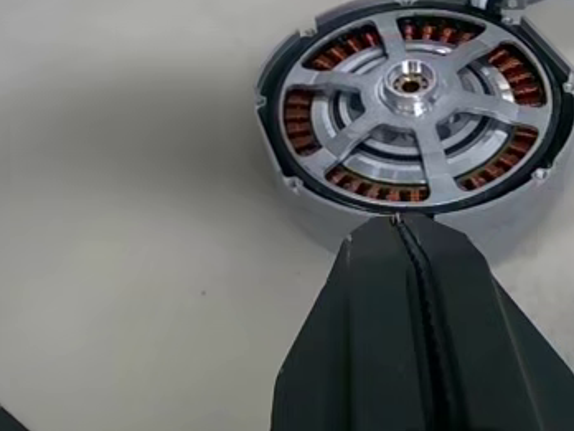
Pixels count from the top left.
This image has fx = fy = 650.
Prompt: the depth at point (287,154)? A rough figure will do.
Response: 19 cm

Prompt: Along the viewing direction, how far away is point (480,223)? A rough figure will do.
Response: 17 cm

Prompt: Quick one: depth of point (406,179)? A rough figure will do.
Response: 18 cm

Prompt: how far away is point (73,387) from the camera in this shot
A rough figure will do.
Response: 18 cm

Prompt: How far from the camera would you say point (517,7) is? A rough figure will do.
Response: 20 cm

